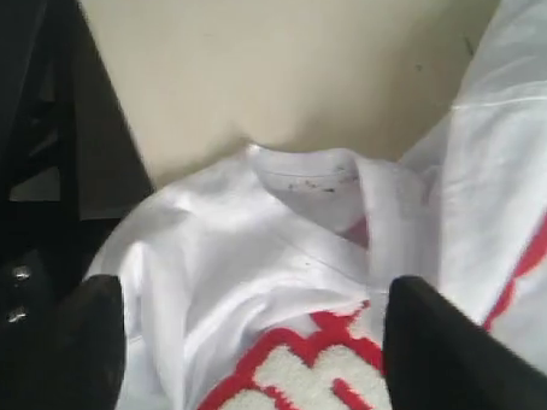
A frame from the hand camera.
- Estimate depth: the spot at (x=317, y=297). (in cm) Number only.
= 32.9
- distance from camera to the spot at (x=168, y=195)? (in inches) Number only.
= 14.0
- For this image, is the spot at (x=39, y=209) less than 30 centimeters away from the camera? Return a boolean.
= False
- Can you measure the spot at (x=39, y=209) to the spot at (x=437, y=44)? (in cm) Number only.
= 38.8
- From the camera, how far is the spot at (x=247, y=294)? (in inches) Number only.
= 12.8
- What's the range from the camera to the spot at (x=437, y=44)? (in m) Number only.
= 0.366
